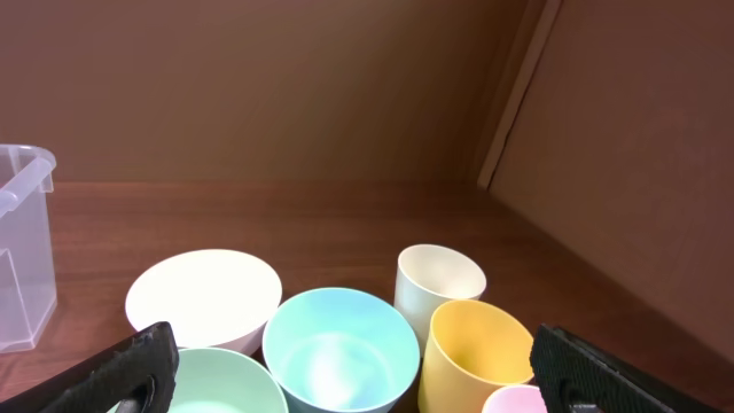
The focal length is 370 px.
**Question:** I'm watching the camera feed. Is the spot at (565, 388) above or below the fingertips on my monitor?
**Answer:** In the picture, the spot at (565, 388) is below the fingertips.

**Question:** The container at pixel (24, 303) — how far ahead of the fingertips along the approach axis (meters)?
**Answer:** Roughly 0.142 m ahead of the tips.

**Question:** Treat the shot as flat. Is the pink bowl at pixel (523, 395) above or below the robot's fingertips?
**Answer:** In the shot, the pink bowl at pixel (523, 395) is below the robot's fingertips.

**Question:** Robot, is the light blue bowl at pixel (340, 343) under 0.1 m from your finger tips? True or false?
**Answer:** false

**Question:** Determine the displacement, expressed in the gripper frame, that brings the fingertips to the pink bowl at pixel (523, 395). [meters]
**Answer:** You'd move 0.097 m right, 0.127 m down and 0.085 m forward.

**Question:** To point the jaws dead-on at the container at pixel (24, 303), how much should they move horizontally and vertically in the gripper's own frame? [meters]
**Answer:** The alignment correction needed for the container at pixel (24, 303) in the gripper's own frame is 0.249 m left and 0.106 m down.

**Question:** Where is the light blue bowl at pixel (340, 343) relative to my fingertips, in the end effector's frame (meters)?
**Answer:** The fingertips will meet the light blue bowl at pixel (340, 343) after a gripper-frame move of 0.022 m left, 0.183 m down and 0.183 m forward.

